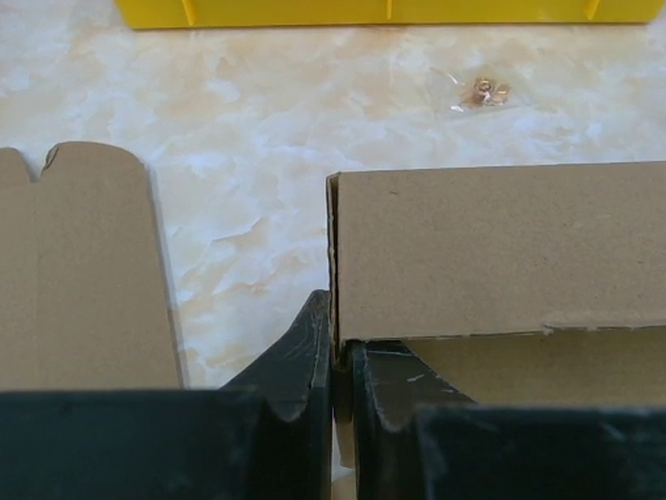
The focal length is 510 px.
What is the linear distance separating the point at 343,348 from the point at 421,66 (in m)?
0.246

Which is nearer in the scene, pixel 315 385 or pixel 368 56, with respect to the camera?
pixel 315 385

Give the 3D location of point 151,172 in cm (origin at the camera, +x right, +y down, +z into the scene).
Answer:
(-9.4, -4.0, 26.5)

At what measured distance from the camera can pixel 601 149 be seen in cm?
26.1

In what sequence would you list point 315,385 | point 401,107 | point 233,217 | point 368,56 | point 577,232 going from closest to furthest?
point 315,385
point 577,232
point 233,217
point 401,107
point 368,56

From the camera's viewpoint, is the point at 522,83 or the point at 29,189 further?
the point at 522,83

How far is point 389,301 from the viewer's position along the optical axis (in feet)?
0.338

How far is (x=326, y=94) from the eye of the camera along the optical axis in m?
0.293

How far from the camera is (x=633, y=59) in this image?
300 millimetres

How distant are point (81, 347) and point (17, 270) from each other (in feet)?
0.169

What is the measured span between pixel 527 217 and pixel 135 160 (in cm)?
21.3

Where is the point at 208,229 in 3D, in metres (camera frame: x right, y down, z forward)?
(-0.059, -0.010, 0.243)

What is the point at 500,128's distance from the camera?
0.273m

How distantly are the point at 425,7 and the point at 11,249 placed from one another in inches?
10.36

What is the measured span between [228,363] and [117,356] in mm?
43

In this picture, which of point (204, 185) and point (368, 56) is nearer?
point (204, 185)

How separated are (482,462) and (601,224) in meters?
0.093

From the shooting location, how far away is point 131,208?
24.3 cm

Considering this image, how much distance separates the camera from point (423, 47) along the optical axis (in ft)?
1.027

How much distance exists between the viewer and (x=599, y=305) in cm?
9.7

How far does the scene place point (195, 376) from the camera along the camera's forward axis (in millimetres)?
204

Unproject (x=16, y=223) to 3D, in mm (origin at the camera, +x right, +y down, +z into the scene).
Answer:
(-147, -12, 237)

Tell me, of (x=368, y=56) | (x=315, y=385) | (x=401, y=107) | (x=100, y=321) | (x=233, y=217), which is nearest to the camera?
(x=315, y=385)
